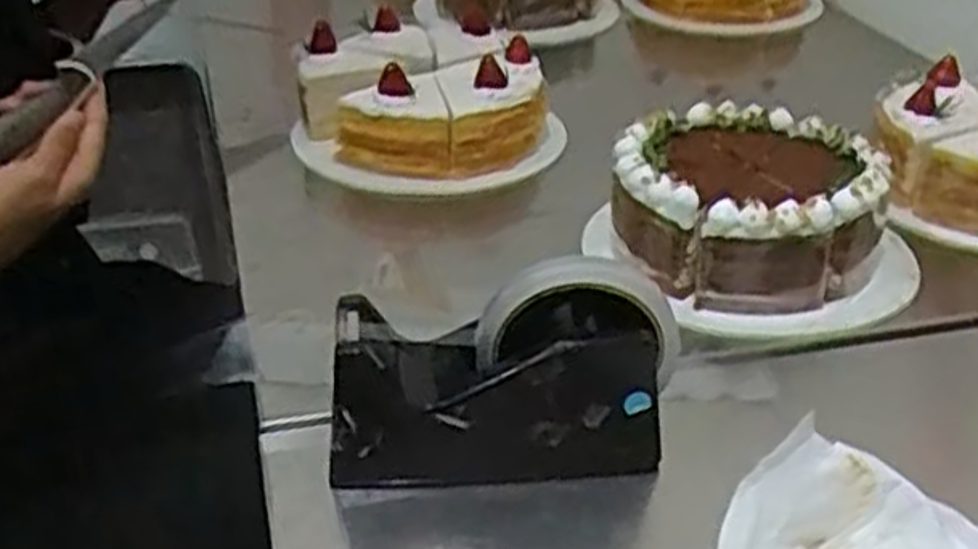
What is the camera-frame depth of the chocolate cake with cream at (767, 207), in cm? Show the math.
Edge pixels: (610, 207), (887, 207)
Actual size across the line of sight: about 17.5 cm
Size in pixels = 887 - 610 = 277 px
Focal length: about 1070 px
Depth = focal length * actual size / size in pixels = 1070 * 17.5 / 277 = 67.6 cm
